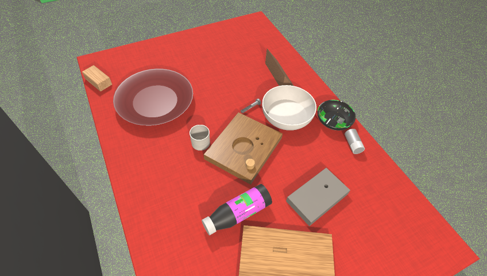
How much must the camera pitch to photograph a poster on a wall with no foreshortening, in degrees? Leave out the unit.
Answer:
53
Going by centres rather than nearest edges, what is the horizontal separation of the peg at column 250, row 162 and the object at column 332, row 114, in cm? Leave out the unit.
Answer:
24
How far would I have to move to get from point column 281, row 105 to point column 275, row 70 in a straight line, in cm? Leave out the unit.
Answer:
10
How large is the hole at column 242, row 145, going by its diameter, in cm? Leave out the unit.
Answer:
5
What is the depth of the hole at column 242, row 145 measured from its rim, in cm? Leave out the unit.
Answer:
1
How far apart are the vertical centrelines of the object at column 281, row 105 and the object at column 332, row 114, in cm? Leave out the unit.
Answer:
11
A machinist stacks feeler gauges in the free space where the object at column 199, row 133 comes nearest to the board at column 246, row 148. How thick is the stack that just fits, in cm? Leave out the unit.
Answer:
1
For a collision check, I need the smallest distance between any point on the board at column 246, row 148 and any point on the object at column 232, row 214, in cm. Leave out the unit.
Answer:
2
